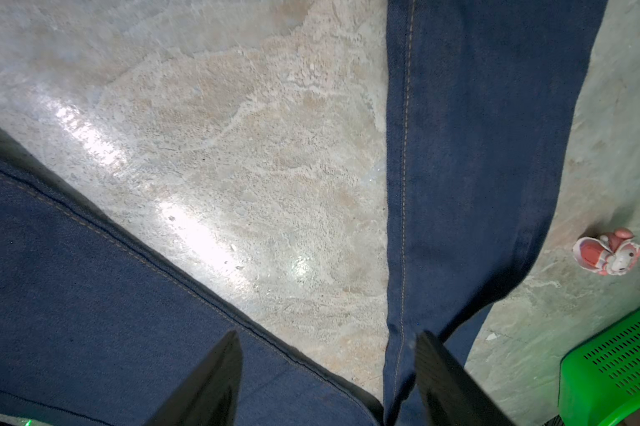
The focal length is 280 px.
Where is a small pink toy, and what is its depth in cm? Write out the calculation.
Pixel: (608, 254)
Edges: (604, 233), (615, 275)
Apparent size = √((615 − 604)² + (275 − 233)²) = 43 px
Physical size ≈ 5.0 cm
Depth = focal length × physical size ÷ apparent size = 280 × 5.0 ÷ 43 = 32.6 cm
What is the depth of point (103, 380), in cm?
22.7
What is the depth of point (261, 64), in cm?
15.6
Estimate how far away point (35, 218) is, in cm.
15.7
